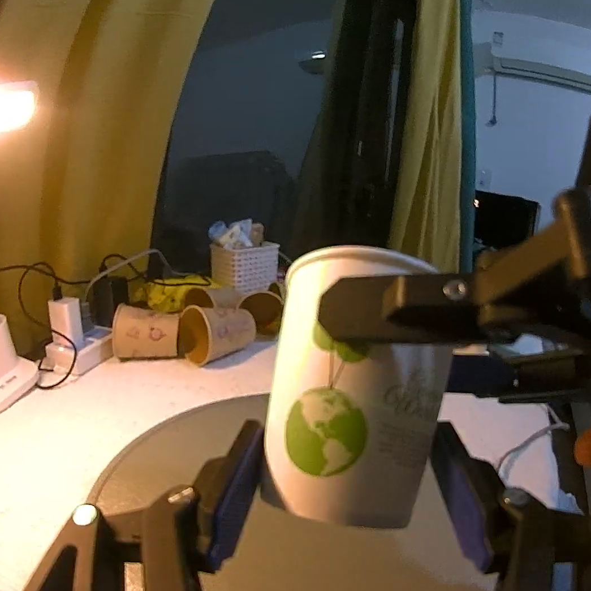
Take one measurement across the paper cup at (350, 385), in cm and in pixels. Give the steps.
True size: about 5.2 cm
Endpoints: (273, 374), (441, 398)
Apparent size = sqrt((441 - 273)^2 + (398 - 374)^2) = 170 px
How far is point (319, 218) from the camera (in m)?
1.24
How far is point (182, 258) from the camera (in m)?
0.67
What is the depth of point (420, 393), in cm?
9.8
